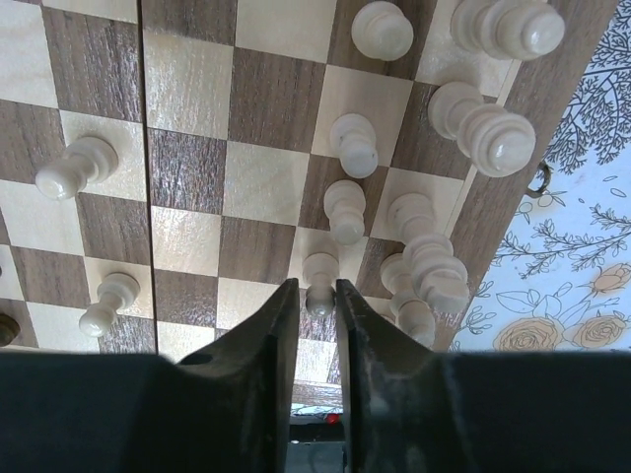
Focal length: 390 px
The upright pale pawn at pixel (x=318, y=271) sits 157 millimeters from the camera.
